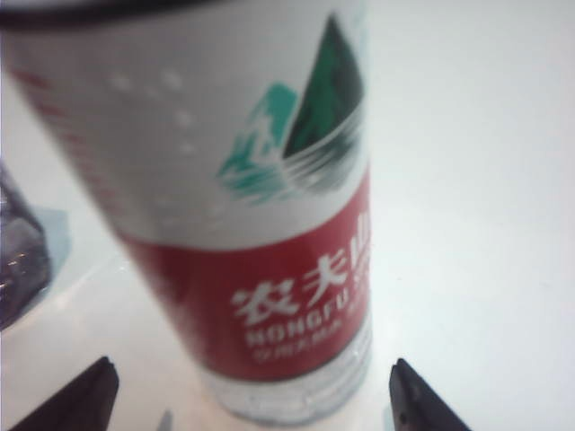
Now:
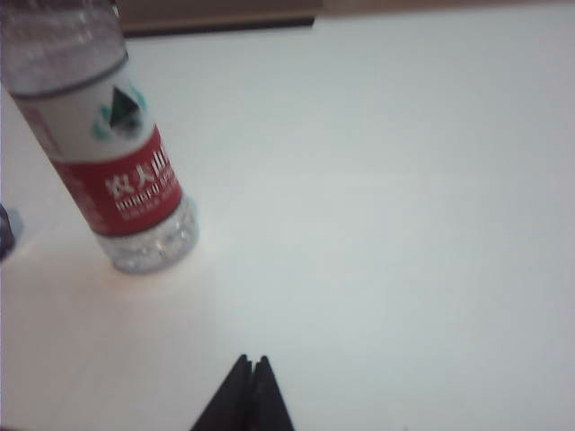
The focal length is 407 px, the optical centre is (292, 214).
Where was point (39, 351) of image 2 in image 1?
out of view
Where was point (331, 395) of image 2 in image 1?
out of view
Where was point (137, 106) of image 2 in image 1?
moved
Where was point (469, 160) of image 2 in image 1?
out of view
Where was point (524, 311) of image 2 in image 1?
out of view
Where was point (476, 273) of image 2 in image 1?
out of view
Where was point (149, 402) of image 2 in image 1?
out of view
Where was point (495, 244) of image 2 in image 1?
out of view
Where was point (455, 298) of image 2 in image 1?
out of view
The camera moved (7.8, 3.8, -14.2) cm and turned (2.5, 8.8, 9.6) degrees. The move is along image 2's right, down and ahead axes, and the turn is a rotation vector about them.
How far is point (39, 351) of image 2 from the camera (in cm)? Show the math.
In image 1: out of view, so can't triangulate
Depth ≈ 23.6 cm
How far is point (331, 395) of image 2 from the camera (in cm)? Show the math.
In image 1: out of view, so can't triangulate
Depth ≈ 19.3 cm
